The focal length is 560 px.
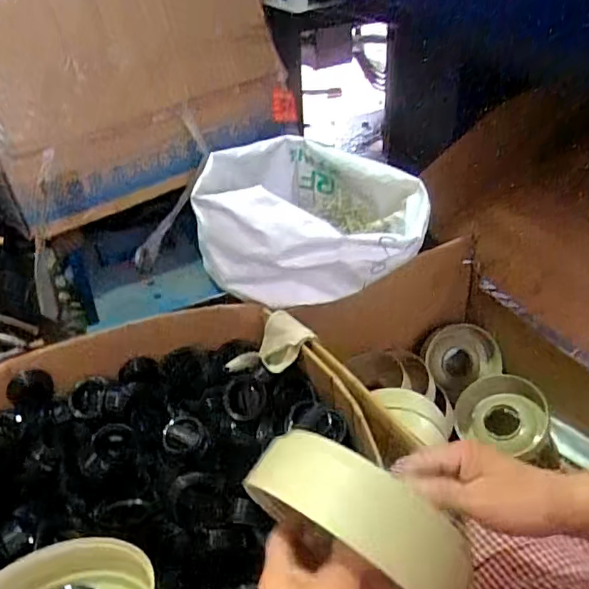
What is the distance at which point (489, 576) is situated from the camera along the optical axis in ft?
1.630

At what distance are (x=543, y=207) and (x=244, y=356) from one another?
0.621 metres

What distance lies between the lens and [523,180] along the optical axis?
3.287 ft

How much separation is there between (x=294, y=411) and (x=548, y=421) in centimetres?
52.2

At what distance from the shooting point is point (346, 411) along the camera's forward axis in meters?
0.812

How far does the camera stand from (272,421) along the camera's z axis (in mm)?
836

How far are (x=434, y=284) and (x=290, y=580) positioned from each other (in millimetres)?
868

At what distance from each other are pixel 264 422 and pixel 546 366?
639mm

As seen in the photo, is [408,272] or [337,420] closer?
[337,420]

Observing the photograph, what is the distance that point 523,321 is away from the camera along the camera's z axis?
3.779ft

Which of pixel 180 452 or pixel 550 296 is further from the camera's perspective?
pixel 550 296

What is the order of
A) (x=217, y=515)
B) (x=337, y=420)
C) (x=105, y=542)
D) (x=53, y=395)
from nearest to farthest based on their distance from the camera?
(x=105, y=542)
(x=217, y=515)
(x=337, y=420)
(x=53, y=395)

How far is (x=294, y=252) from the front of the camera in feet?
2.891

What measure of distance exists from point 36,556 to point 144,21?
681 mm

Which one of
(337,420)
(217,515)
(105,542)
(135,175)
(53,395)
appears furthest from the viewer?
(135,175)

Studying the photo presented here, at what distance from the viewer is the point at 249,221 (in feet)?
2.831

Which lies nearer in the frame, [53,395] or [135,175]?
[53,395]

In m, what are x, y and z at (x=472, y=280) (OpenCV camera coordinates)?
(0.360, -0.028, 1.131)

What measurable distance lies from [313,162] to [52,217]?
1.638 ft

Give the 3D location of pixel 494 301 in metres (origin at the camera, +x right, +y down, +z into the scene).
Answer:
(0.414, 0.015, 1.156)

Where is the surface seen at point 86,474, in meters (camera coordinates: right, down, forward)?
(-0.303, 0.262, 0.815)

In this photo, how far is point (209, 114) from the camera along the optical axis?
3.352ft

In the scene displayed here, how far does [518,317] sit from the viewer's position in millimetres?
1152
